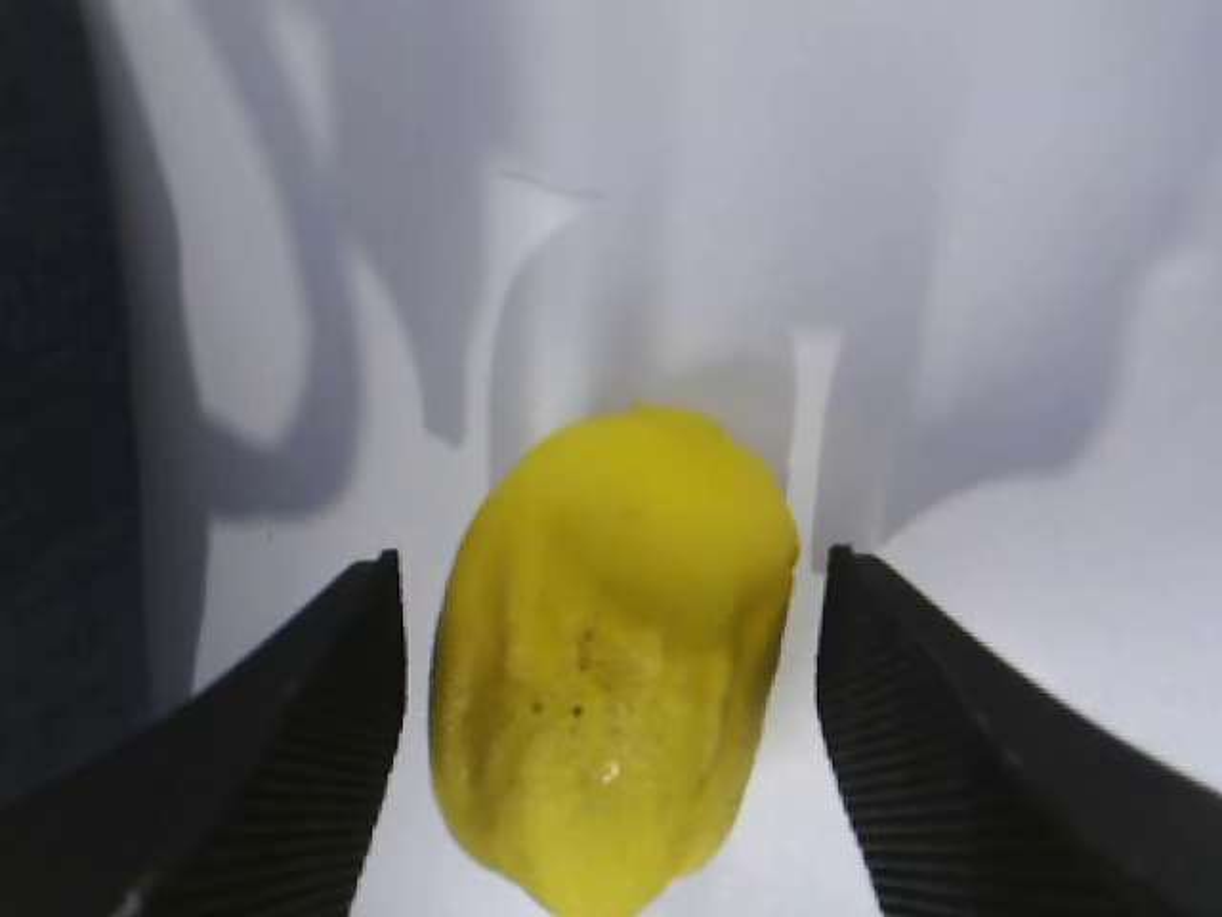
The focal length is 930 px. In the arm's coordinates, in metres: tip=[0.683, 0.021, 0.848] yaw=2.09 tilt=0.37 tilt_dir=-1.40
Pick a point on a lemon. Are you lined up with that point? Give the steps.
Lemon: at (613, 688)
Where the gripper would land: (606, 620)
Gap right in the picture: about 0.008 m
Gap up in the picture: about 0.004 m
Picture right, in the arm's axes = (cos(yaw), sin(yaw)) = (cos(2.09), sin(2.09)) = (-0.496, 0.868)
Picture up, in the arm's axes = (-sin(yaw), cos(yaw)) = (-0.868, -0.496)
Move = gap right * picture right + gap up * picture up = 0.008 * (-0.496, 0.868) + 0.004 * (-0.868, -0.496) = (-0.007, 0.005) m
Target = tip + move = (0.683, 0.021) + (-0.007, 0.005) = (0.676, 0.026) m
Length of the move = sqrt((-0.007)^2 + 0.005^2) = 0.009 m
Lined up (within 0.02 m)? 0.009 < 0.02, so yes
